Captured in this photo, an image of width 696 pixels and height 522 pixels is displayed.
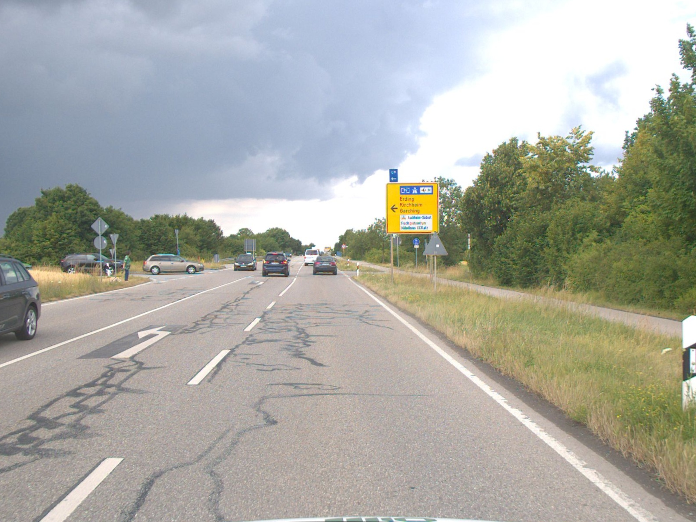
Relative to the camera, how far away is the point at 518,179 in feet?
137

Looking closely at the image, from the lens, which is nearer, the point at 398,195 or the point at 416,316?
the point at 416,316

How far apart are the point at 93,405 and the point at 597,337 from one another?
7842 mm

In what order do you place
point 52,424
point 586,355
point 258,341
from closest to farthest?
point 52,424 → point 586,355 → point 258,341

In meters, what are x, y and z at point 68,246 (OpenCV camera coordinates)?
(-31.57, -1.54, 79.17)

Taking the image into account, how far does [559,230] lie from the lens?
29.6 meters

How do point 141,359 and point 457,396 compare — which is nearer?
point 457,396

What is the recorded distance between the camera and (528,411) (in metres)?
6.94

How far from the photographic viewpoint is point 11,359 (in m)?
10.2

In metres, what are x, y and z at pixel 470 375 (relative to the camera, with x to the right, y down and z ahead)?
(1.56, 1.39, 8.93)

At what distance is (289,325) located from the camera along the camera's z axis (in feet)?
49.5

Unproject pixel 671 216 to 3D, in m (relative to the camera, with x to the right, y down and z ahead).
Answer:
(10.11, -1.32, 22.01)

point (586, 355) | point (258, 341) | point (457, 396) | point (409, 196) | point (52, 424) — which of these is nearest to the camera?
point (52, 424)

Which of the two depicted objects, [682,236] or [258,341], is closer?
[258,341]

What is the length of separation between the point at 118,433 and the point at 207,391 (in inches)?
74.7

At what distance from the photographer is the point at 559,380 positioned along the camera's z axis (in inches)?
296

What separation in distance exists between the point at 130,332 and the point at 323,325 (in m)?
3.97

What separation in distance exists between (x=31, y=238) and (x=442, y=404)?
79298mm

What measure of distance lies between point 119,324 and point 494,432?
10997 mm

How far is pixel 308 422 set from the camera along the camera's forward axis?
6593 millimetres

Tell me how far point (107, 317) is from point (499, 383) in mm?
11437

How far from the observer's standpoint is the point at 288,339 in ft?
41.7

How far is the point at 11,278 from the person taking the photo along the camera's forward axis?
12.1 metres
